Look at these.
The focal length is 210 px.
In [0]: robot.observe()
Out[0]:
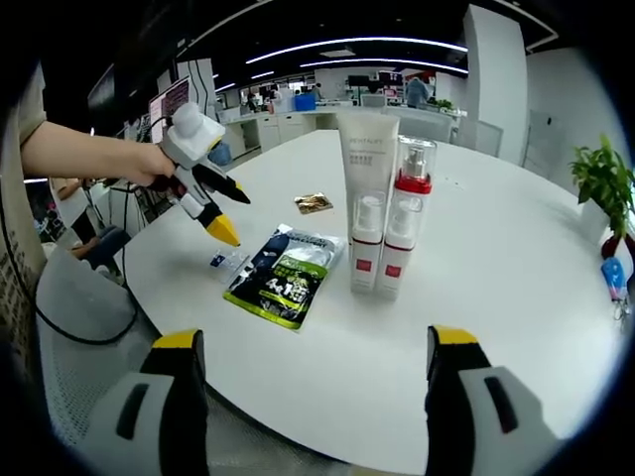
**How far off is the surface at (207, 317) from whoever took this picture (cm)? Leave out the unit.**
22.2

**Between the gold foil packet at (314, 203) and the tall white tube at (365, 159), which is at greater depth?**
gold foil packet

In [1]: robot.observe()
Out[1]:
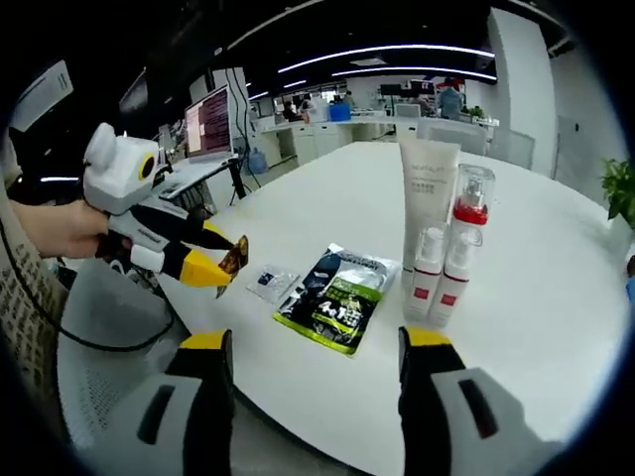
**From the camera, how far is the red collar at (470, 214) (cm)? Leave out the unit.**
15.5

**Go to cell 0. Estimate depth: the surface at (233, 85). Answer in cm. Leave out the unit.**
432.4

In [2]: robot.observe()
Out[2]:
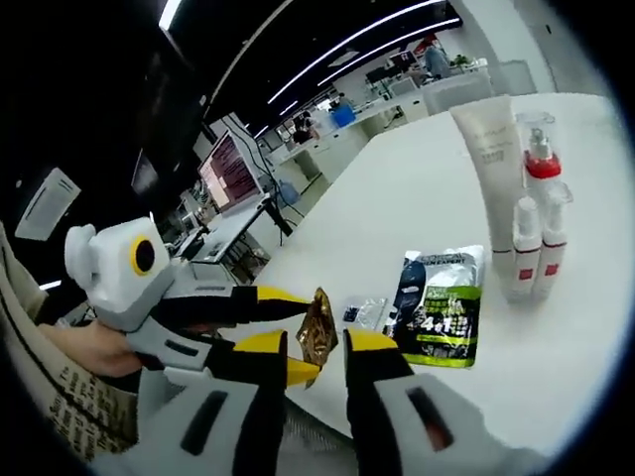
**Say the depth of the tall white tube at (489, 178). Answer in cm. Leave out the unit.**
12.5

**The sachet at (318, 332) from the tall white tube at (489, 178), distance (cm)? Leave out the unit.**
18.4

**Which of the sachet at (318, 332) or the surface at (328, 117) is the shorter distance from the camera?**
sachet at (318, 332)

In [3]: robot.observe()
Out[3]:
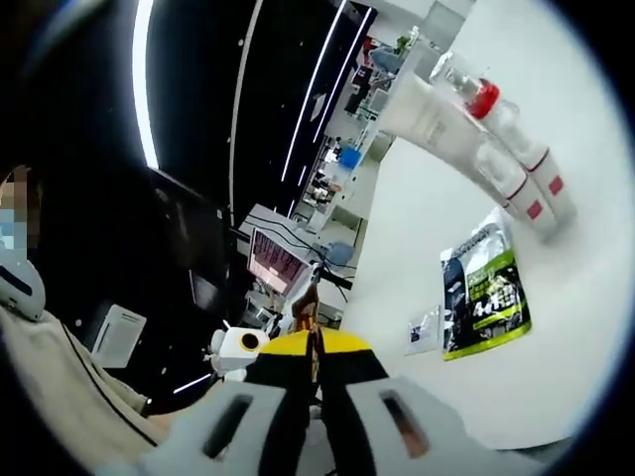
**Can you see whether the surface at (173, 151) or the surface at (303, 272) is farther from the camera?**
surface at (173, 151)

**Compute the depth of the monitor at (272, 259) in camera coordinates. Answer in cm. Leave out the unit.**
74.5

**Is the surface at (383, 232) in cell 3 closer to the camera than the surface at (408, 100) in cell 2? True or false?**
True

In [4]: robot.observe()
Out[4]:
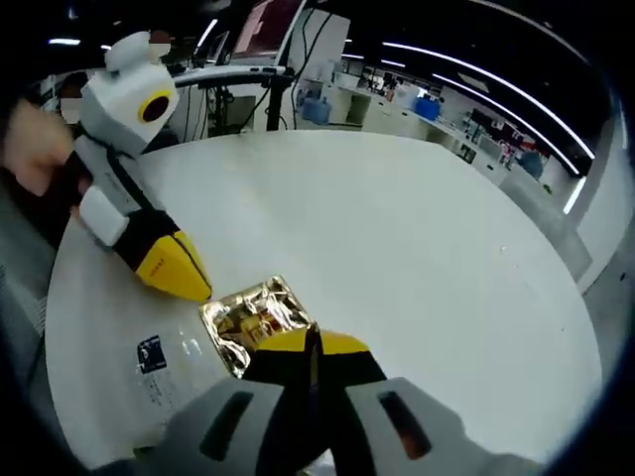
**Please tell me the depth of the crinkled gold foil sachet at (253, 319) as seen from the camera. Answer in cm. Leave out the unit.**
12.2

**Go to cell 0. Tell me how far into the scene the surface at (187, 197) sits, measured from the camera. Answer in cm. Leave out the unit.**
21.7

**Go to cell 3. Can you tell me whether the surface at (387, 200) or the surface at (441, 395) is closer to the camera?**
surface at (441, 395)

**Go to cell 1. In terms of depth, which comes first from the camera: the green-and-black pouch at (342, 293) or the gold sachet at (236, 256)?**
gold sachet

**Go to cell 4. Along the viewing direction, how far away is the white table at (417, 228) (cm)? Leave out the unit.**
22.9

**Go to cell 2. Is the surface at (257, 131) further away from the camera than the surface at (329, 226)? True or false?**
True

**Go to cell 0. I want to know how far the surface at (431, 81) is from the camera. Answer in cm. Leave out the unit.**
353.6

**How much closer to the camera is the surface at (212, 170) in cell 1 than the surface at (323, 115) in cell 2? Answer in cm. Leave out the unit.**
209.8

